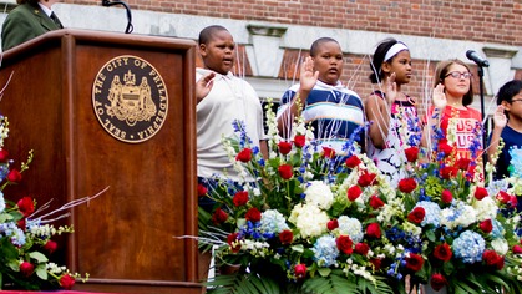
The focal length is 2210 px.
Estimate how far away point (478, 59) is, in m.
12.07
